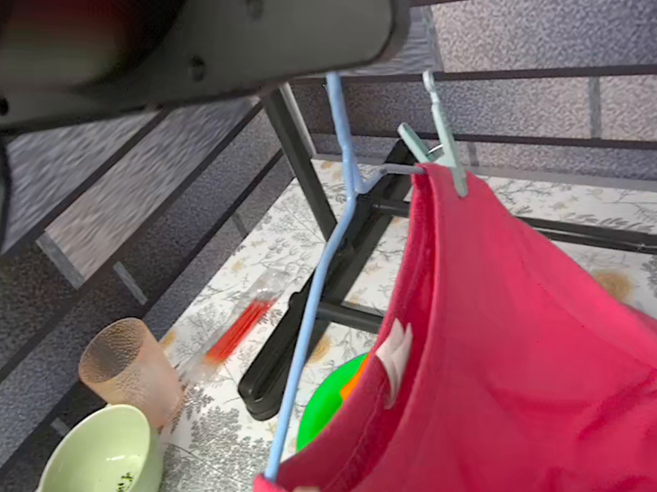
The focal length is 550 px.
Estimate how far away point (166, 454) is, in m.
0.566
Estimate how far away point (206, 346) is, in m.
0.646
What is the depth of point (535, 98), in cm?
62.9
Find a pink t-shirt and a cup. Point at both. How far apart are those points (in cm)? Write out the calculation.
Pink t-shirt: pixel (569, 484), depth ~ 31.7 cm
Cup: pixel (124, 365), depth ~ 59.0 cm
Difference across the image ~ 34.6 cm
Depth difference = 59.0 - 31.7 = 27.3 cm
Distance = sqrt(difference across the image**2 + depth difference**2) = sqrt(34.6**2 + 27.3**2) = 44.1 cm
